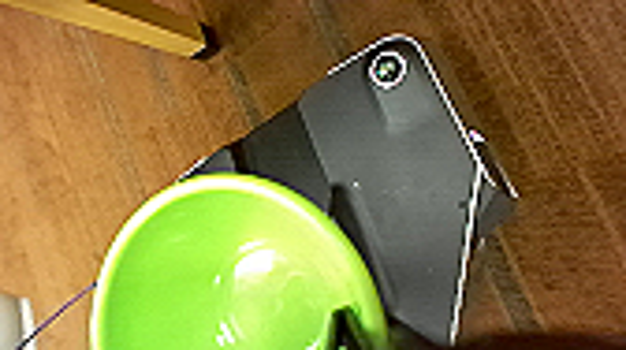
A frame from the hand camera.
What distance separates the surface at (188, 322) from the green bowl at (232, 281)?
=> ~1.0 inches.
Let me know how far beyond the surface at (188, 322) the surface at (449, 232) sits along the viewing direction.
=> ~12.7 inches.
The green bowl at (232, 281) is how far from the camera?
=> ~6.6 inches.
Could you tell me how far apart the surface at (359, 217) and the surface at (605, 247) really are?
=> ~19.6 inches.
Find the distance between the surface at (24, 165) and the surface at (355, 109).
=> ~77.7 inches.
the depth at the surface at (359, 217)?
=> ~21.6 inches.
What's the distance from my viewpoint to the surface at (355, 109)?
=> ~20.9 inches.
